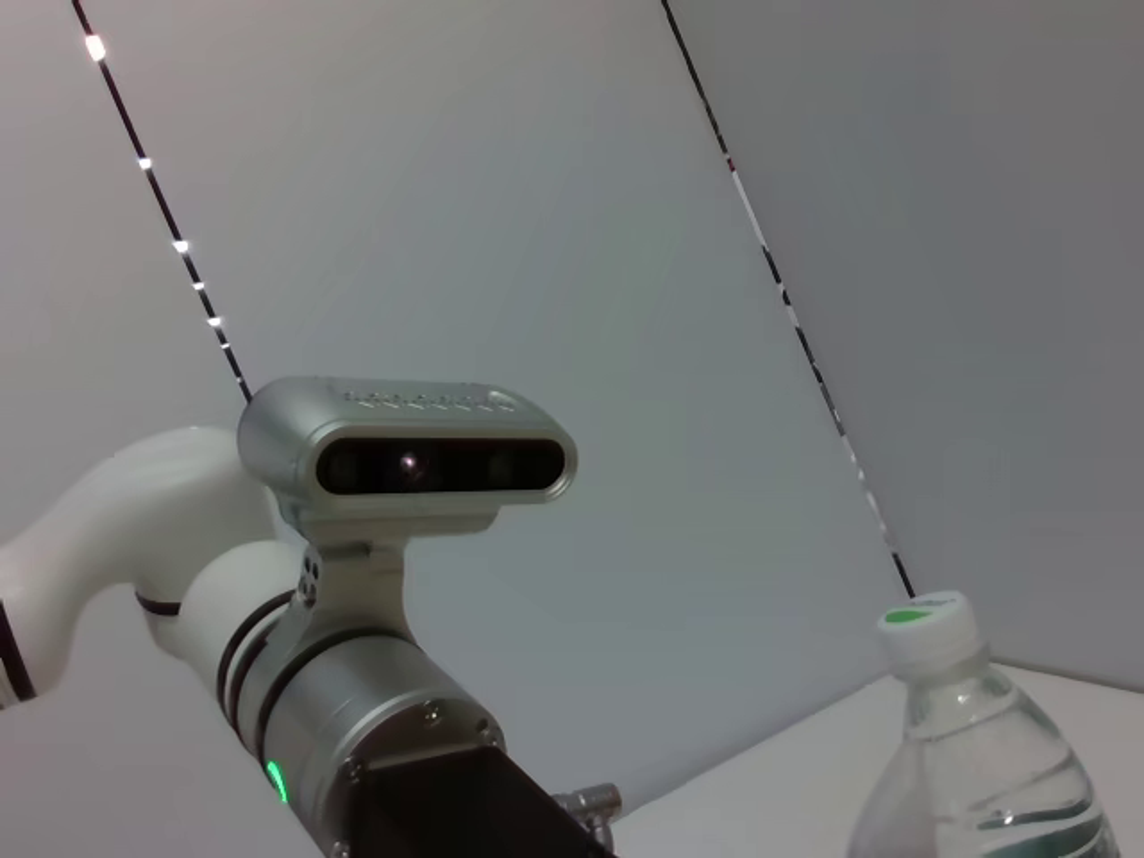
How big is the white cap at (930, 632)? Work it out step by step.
True size ≈ 3.0 cm
Edge pixels: (885, 649), (973, 618)
Size in the image = √((973 - 885)² + (649 - 618)²) = 93 px
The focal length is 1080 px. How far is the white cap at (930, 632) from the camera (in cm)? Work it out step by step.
Distance from the camera = focal length · true size / size in the image = 1080 · 3.0 / 93 = 34.8 cm
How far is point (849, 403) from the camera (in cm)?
81.9
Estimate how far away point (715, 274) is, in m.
0.817
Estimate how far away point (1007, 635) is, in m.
0.753
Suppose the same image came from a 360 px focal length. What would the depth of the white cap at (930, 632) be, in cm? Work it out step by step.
Distance from the camera = focal length · true size / size in the image = 360 · 3.0 / 93 = 11.6 cm
